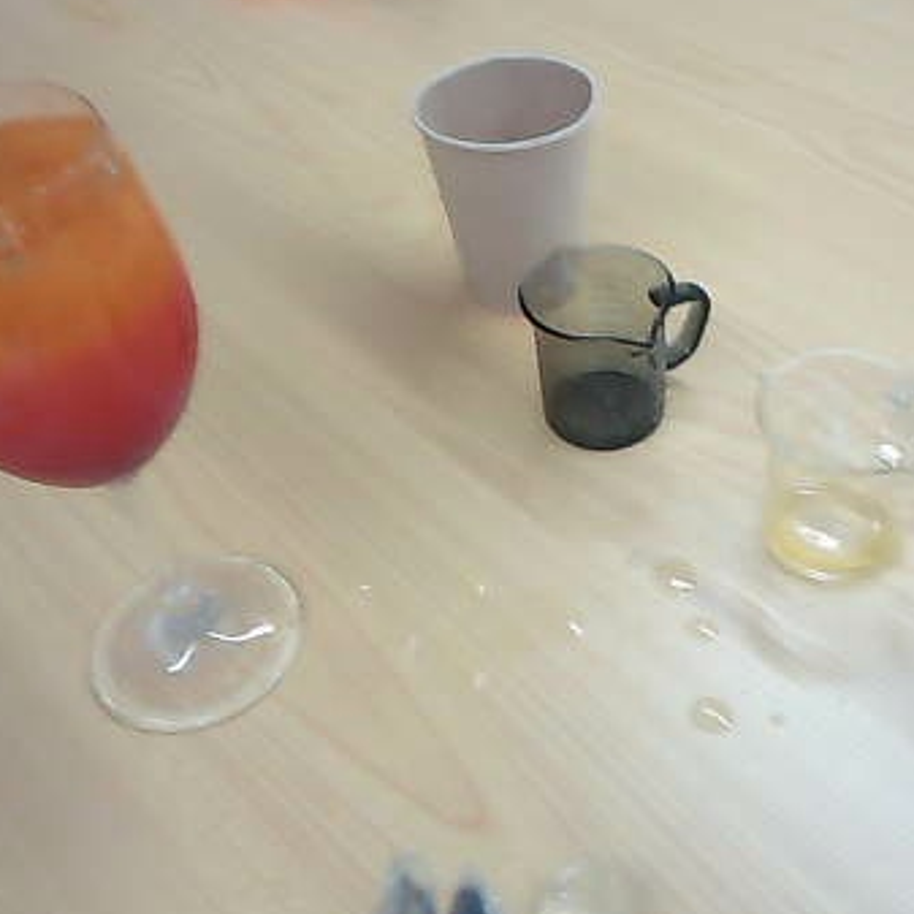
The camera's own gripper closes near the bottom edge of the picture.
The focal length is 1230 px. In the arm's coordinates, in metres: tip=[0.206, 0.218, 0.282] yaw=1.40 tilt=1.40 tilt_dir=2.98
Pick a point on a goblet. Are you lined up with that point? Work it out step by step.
Goblet: pixel (33, 313)
Going straight down, the gripper lands: below the image
Gap right in the image ≈ -0.123 m
Gap up in the image ≈ 0.188 m
Image right, in the arm's axes = (cos(yaw), sin(yaw)) = (cos(1.40), sin(1.40)) = (0.170, 0.985)
Image up, in the arm's axes = (-sin(yaw), cos(yaw)) = (-0.985, 0.170)
Move = gap right · image right + gap up · image up = -0.123 · (0.170, 0.985) + 0.188 · (-0.985, 0.170) = (-0.206, -0.089) m
Goal = tip + move = (0.206, 0.218) + (-0.206, -0.089) = (0.000, 0.129) m
Distance to move = √((-0.206)² + (-0.089)²) = 0.224 m
Lined up (within 0.02 m)? 0.224 ≥ 0.02, so no
